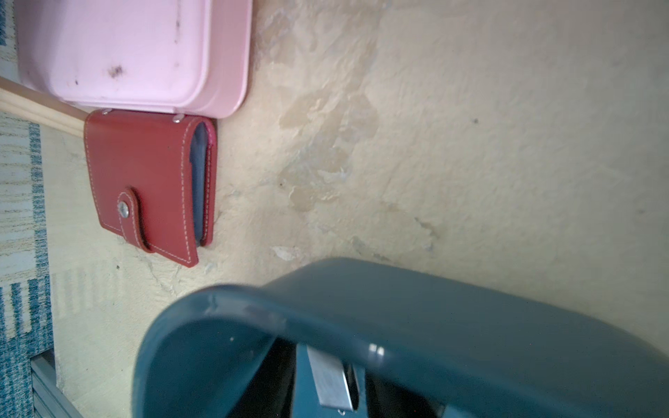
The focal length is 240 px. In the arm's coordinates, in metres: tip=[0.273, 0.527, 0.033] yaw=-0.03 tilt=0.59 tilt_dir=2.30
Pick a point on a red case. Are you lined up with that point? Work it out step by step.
Red case: at (138, 145)
Going straight down, the gripper lands at: (348, 320)
Error right in the image ≈ -0.125 m
Error up in the image ≈ 0.081 m
Image right, in the arm's axes = (cos(yaw), sin(yaw)) = (cos(-0.03), sin(-0.03)) = (1.000, -0.030)
Image up, in the arm's axes = (-sin(yaw), cos(yaw)) = (0.030, 1.000)
Move = error right × image right + error up × image up = -0.125 × (1.000, -0.030) + 0.081 × (0.030, 1.000) = (-0.123, 0.085) m
Goal = tip + move = (0.273, 0.527) + (-0.123, 0.085) = (0.150, 0.612) m
Length of the move = √((-0.123)² + 0.085²) = 0.150 m
Lined up (within 0.02 m)? 0.150 ≥ 0.02, so no
